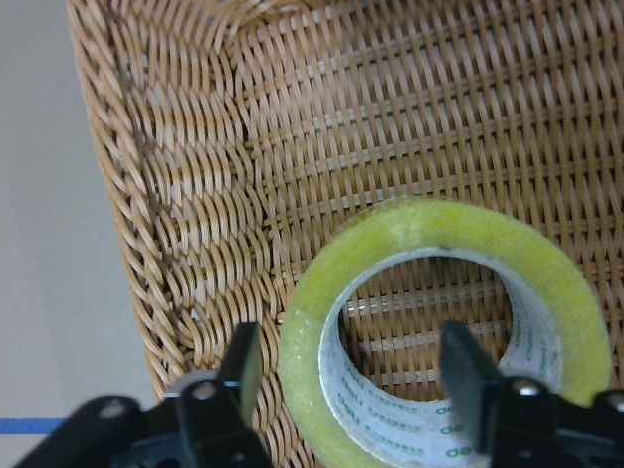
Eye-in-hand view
What depth would a depth sensor at the camera report for point (480, 438)? 11.4 centimeters.
What depth would a depth sensor at the camera report for point (124, 326)? 25.8 centimeters.
What depth would a depth sensor at the camera report for point (513, 381)? 11.1 centimeters.
